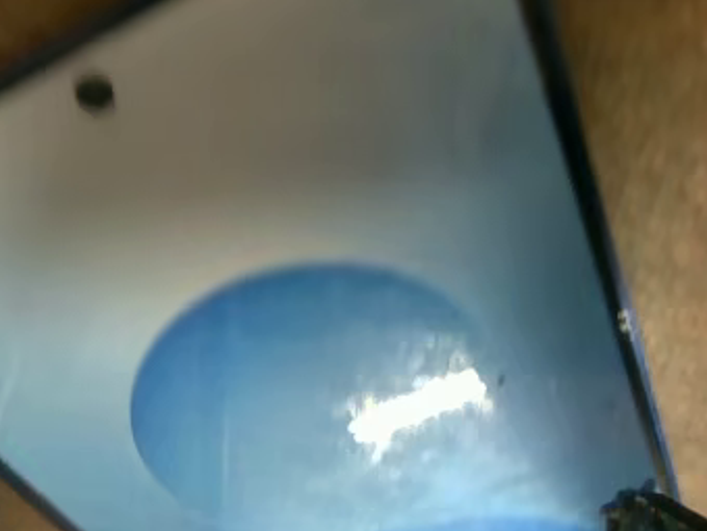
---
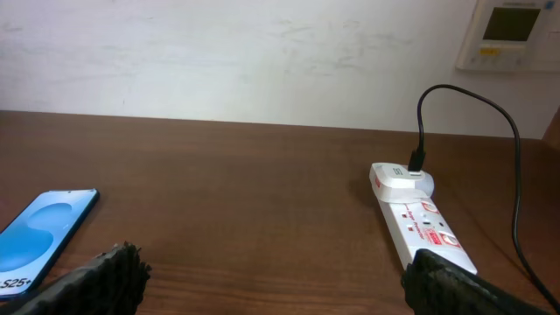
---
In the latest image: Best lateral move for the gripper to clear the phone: right.
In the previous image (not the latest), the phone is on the left.
